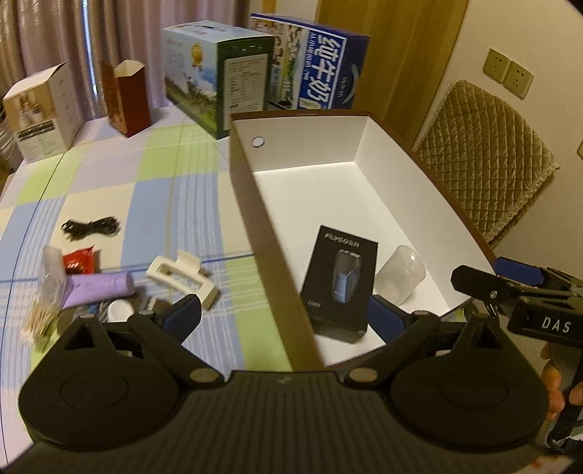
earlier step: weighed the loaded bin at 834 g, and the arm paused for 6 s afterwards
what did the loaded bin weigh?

834 g

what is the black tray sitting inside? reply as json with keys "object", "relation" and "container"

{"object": "black tray", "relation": "in", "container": "large open bin with a white interior"}

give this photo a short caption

robot gripper over a cluttered daisy-print table

Is the spot at pixel x=432, y=373 at a shallower depth than the spot at pixel x=490, y=161?

Yes.

Along the viewing direction, how far away is the pastel checked tablecloth @ x=120, y=190? Roughly is fine.

0.39 m from the camera.

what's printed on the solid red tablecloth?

it's not solid red, it's pastel with daisies

